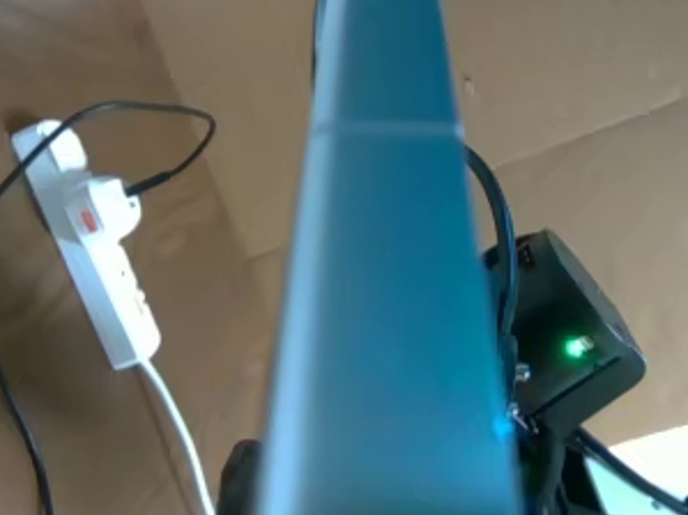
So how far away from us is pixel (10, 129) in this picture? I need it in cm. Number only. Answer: 59.5
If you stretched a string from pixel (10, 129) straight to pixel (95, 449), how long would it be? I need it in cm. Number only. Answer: 25.9
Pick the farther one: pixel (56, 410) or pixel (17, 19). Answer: pixel (17, 19)
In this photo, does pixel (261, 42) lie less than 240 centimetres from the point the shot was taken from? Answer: yes
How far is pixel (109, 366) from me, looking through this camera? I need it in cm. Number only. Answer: 61.5
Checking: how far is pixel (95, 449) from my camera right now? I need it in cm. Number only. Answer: 55.9
